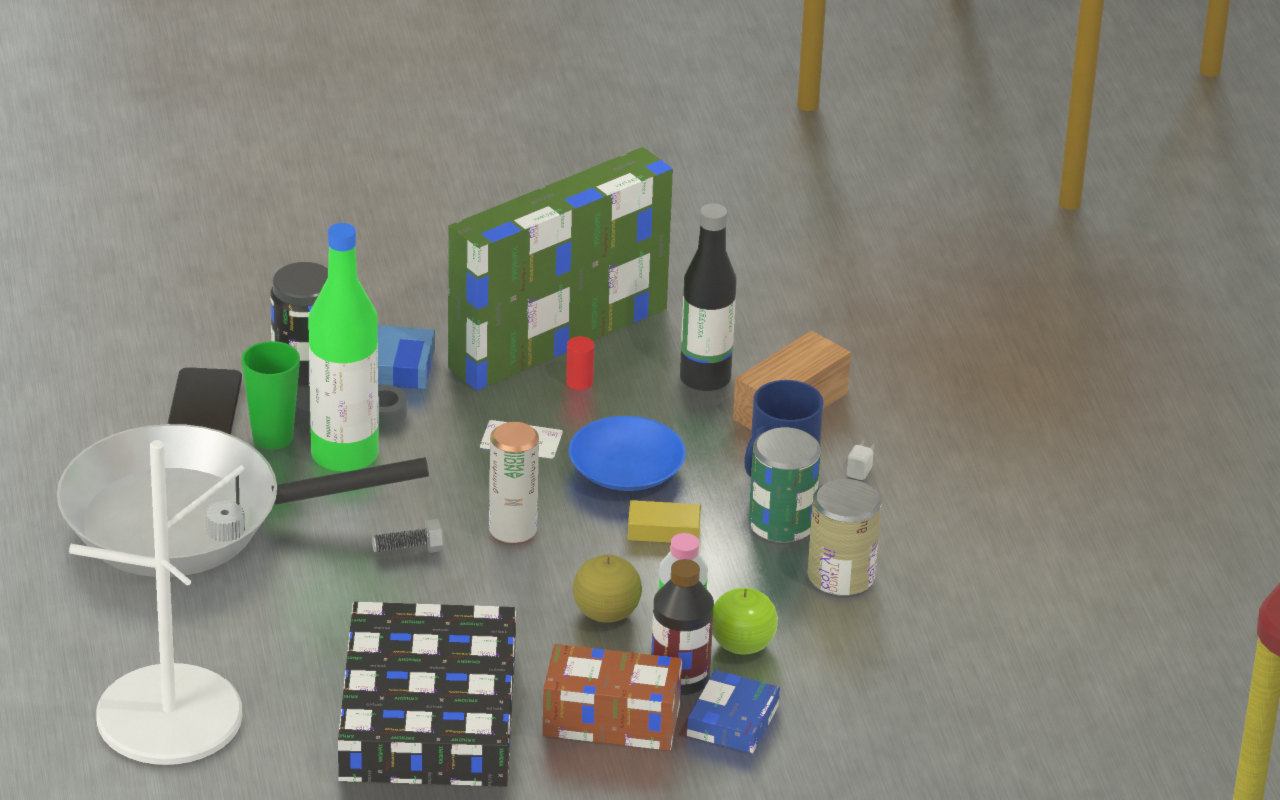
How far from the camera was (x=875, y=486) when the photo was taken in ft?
15.42

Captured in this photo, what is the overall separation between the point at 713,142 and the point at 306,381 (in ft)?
2.37

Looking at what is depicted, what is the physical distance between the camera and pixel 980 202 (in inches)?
203.43

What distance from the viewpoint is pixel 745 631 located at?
4415 mm

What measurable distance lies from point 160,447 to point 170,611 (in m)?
0.21

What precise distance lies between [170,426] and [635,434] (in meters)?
0.52

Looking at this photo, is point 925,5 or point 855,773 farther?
point 925,5

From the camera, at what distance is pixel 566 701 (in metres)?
4.31

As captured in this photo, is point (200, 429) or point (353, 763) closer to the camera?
point (353, 763)

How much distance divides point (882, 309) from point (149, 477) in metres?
0.91

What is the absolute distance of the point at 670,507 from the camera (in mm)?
4617

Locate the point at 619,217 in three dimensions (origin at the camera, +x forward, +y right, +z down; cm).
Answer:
(482.7, -2.4, -21.1)

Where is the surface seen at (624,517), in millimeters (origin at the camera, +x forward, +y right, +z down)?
(4640, -17, 130)

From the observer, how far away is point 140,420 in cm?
475.5

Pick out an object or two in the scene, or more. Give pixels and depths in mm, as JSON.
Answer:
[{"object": "can", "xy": [513, 482], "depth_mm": 4541}, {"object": "box", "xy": [733, 711], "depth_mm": 4342}]

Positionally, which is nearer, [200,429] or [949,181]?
[200,429]

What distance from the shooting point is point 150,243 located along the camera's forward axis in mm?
5039

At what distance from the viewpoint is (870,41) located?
5462 millimetres
